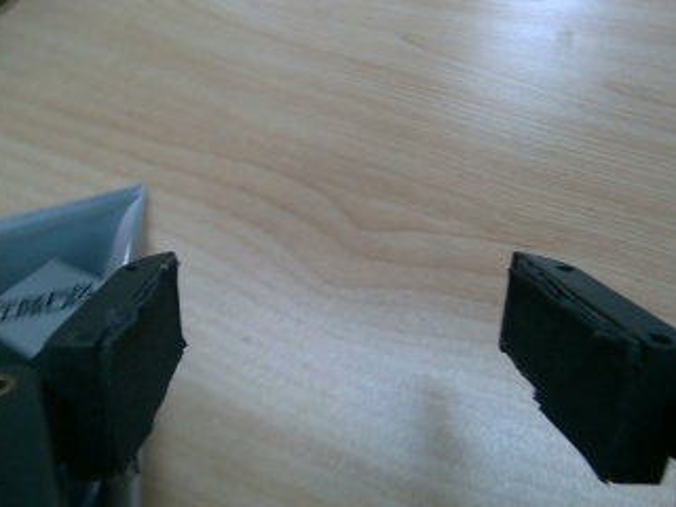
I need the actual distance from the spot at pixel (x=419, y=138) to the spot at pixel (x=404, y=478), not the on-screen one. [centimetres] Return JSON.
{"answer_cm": 12.4}
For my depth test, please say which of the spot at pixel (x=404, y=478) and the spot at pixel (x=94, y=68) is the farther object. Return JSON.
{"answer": "spot at pixel (x=94, y=68)"}
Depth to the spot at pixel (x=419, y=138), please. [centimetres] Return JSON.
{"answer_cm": 18.7}
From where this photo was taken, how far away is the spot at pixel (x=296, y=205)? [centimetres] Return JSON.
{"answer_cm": 17.1}
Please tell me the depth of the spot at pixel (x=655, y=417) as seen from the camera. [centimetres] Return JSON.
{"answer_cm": 6.9}
